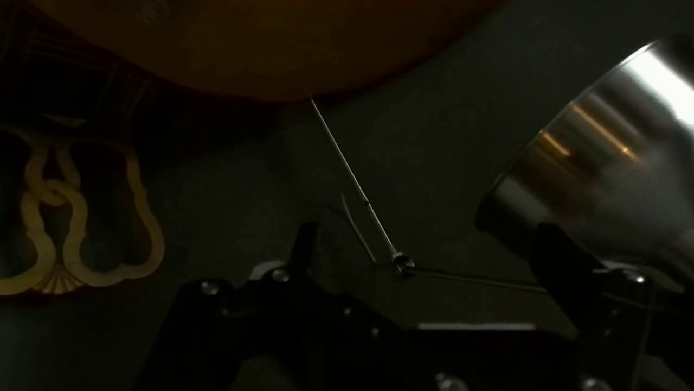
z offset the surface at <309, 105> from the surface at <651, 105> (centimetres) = 79.7
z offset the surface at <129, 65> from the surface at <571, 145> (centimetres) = 51.9
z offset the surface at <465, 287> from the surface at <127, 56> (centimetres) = 24.5
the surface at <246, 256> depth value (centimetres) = 107.3
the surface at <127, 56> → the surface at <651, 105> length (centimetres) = 77.8
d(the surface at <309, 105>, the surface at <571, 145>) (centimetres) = 84.5
